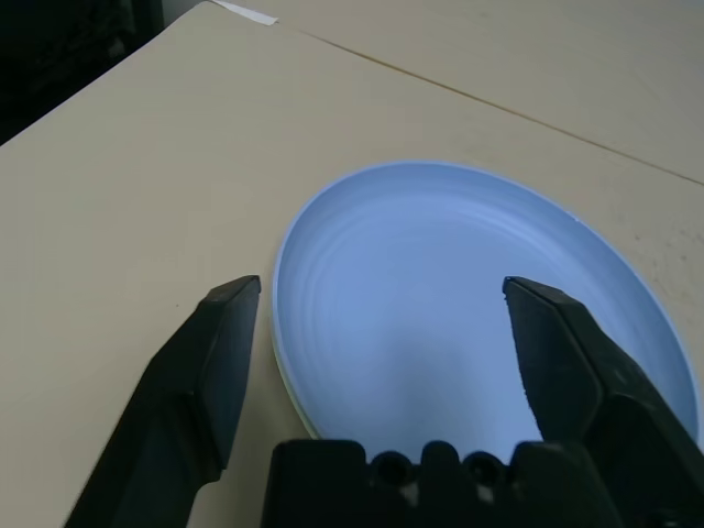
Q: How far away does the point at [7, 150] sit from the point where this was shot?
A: 0.235m
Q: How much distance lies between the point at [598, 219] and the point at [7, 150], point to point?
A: 0.379m
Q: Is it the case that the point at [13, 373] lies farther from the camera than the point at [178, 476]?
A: Yes
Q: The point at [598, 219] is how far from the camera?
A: 0.315m
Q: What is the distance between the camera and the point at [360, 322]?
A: 0.203m
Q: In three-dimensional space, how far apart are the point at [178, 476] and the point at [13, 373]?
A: 0.135m
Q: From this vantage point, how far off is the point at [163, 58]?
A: 0.320m
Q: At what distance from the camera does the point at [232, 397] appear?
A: 0.096m
